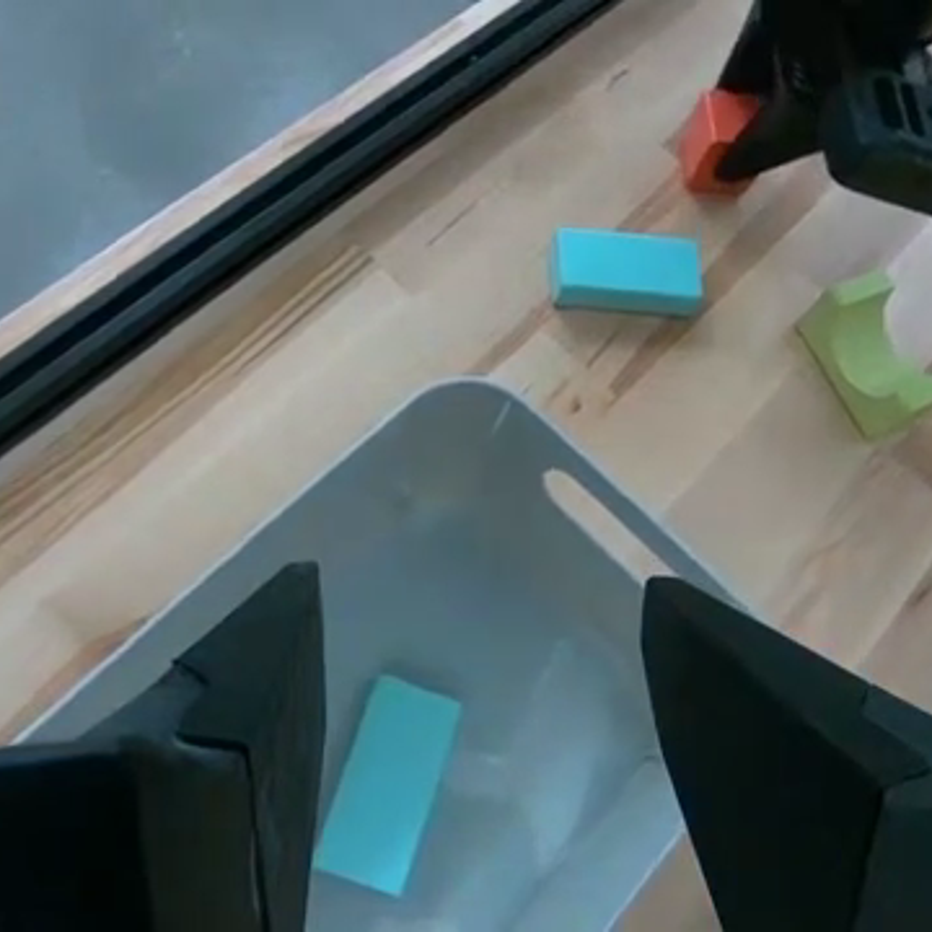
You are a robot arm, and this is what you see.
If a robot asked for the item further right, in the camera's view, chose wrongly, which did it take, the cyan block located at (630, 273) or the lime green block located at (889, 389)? The cyan block.
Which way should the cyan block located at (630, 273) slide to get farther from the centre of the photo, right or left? Right.
